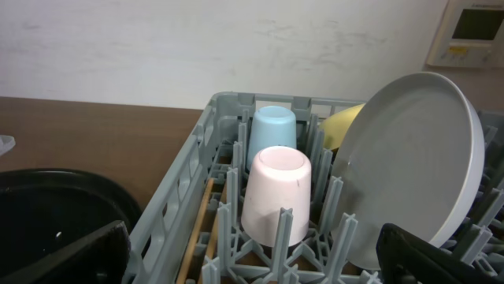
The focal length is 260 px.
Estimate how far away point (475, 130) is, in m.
0.168
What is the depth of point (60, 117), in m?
0.561
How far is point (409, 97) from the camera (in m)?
0.253
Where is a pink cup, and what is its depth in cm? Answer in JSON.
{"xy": [279, 184], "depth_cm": 23.0}
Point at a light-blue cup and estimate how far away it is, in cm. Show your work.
Pixel: (273, 122)
Opposite edges: (250, 137), (295, 137)
Apparent size = 295 - 250 = 45 px
Real size ≈ 6.1 cm
Depth = focal length · real size / apparent size = 260 · 6.1 / 45 = 35.2 cm
